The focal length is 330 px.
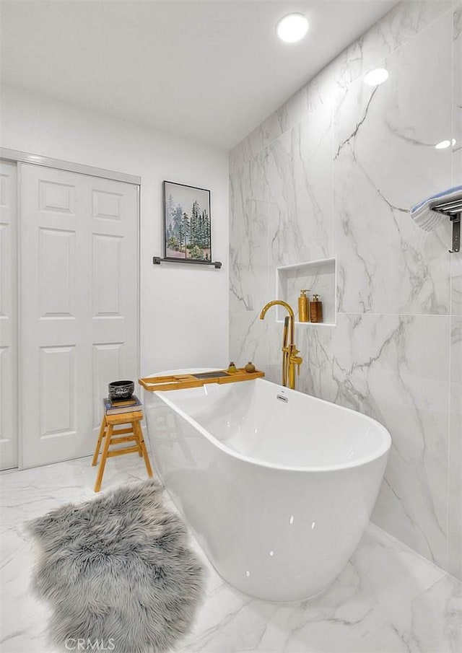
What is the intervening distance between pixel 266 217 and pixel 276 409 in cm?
143

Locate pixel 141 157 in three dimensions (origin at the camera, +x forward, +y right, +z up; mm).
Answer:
(2621, -714, 1341)

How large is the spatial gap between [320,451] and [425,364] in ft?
2.33

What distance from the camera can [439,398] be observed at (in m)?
1.42

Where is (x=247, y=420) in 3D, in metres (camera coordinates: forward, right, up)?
(2.37, 0.12, -0.67)

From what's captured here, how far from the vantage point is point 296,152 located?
2.21 meters

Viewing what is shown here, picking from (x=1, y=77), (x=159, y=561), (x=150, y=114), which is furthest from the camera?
(x=150, y=114)

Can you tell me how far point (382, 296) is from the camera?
5.38 ft

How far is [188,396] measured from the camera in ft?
7.55

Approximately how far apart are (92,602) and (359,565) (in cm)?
109

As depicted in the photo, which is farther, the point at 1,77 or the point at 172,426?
the point at 1,77

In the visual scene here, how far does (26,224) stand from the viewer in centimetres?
223

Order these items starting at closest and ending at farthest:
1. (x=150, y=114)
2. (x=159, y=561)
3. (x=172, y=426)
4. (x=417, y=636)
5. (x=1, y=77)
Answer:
1. (x=417, y=636)
2. (x=159, y=561)
3. (x=172, y=426)
4. (x=1, y=77)
5. (x=150, y=114)

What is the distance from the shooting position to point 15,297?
226 centimetres

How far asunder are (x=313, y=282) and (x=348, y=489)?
1362 mm

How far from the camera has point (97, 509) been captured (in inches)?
70.4

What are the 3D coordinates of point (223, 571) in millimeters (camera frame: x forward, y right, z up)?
(1313, -30, -974)

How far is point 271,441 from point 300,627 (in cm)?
103

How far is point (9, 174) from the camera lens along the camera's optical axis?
2.22m

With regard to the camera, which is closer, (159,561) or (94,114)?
(159,561)

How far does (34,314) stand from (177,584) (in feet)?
6.10

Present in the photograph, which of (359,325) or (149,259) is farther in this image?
(149,259)

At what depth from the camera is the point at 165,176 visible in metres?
2.72
